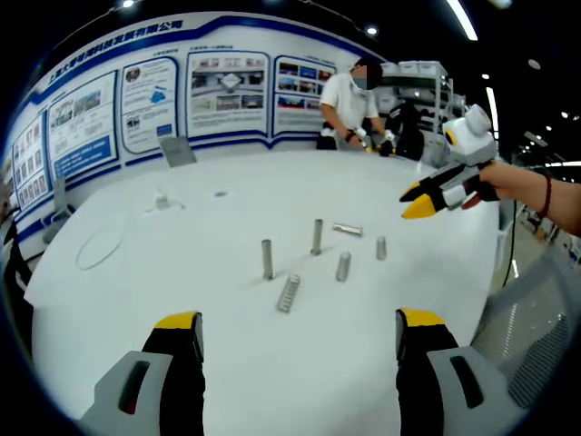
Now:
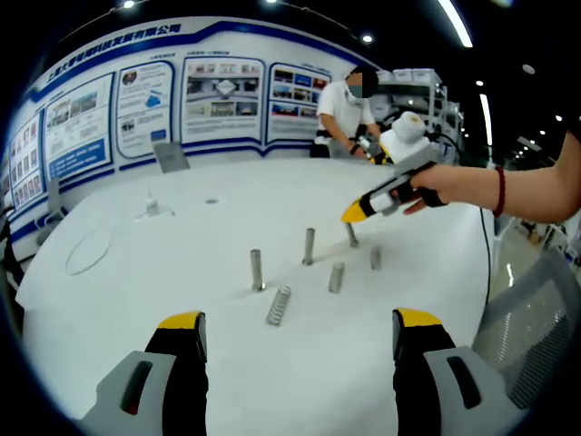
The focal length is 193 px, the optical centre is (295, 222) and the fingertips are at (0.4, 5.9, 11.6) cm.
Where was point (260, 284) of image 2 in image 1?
[271, 273]
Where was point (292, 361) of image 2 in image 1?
[300, 347]
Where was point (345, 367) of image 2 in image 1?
[351, 354]
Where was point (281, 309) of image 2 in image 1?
[290, 297]
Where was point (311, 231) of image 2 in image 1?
[319, 222]
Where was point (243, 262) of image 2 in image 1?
[254, 253]
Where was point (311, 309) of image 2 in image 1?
[319, 297]
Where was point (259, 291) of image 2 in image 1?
[269, 279]
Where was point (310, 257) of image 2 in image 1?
[318, 247]
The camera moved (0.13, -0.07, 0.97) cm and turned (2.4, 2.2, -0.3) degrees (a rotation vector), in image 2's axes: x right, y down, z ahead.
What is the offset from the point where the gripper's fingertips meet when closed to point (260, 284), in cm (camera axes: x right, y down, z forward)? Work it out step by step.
In image 1: (271, 273)
Lens distortion: small
Without the rotation = (271, 273) rotated by (-2.4, -2.2, 0.3) degrees = (263, 282)
Parallax in x = 263 - 260 = 3 px, too small to triangulate
Depth by eye ≈ 22.9 cm
Right of the camera ≈ -4.3 cm
Down from the camera ≈ 7.7 cm
From the fingertips = (right, down, depth) - fingertips = (-4.3, 7.7, 22.9) - (0.4, 5.9, 11.6) = (-4.7, 1.8, 11.3) cm
Between the fingers? no
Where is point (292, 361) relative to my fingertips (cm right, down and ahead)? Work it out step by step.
In image 1: (300, 347)
Lens distortion: too large to triangulate
Depth by eye ≈ 14.9 cm
Right of the camera ≈ -0.3 cm
Down from the camera ≈ 13.1 cm
From the fingertips = (right, down, depth) - fingertips = (-0.3, 13.1, 14.9) - (0.4, 5.9, 11.6) = (-0.7, 7.2, 3.3) cm
Between the fingers? no
